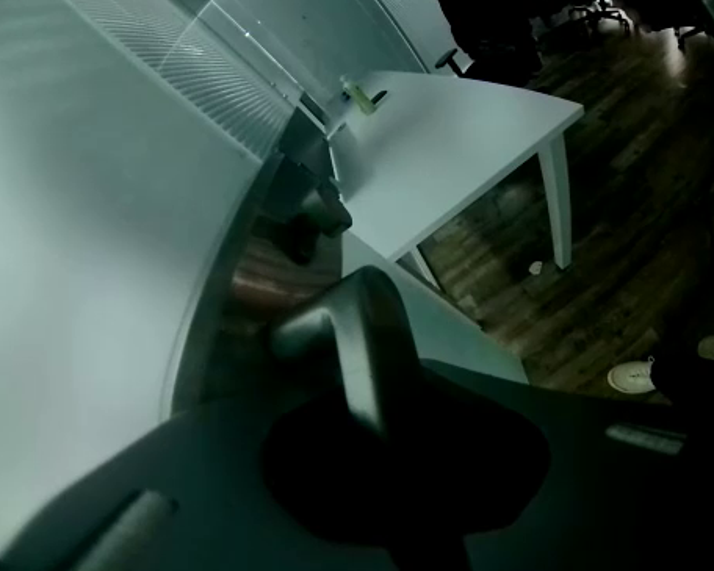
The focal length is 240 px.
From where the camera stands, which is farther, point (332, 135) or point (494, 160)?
point (332, 135)

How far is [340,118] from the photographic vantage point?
1.25 m

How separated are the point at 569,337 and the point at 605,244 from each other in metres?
0.43

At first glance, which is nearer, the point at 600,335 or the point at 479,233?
the point at 600,335

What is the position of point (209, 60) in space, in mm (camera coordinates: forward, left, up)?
(569, 584, 767)

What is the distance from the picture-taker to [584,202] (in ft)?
2.45

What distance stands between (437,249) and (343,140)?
0.80 metres

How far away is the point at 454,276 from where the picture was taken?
117.7cm

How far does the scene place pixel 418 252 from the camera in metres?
1.36

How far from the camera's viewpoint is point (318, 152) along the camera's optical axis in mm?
793

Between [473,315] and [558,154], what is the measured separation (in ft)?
2.66

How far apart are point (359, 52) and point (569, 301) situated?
2699mm

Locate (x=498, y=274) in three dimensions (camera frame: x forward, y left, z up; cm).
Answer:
(99.6, -66.6, 3.5)

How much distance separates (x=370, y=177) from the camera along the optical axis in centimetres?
65.1

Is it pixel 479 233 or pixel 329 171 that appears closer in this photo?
pixel 329 171

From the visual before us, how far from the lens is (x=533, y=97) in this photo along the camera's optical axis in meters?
0.33

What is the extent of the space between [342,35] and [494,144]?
2415 mm

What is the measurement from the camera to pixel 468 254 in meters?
1.15

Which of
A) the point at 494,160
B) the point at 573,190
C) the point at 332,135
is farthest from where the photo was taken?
the point at 332,135

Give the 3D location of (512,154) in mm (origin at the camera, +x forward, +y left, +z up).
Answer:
(335, -287, 241)

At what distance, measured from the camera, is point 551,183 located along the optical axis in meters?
0.44

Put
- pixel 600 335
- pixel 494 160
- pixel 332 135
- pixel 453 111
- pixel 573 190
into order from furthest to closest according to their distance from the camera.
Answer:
1. pixel 332 135
2. pixel 573 190
3. pixel 600 335
4. pixel 453 111
5. pixel 494 160

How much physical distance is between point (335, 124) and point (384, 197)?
3.396 ft
